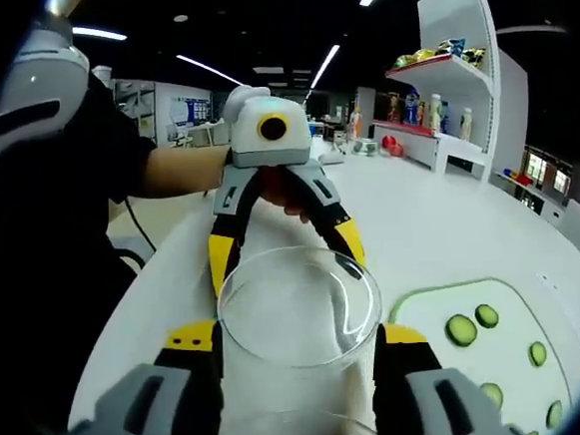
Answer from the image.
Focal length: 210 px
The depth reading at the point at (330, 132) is 45 inches.
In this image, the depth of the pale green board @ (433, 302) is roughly 6 inches.
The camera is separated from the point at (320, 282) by 6 inches.
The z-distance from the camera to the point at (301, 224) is 11 inches.
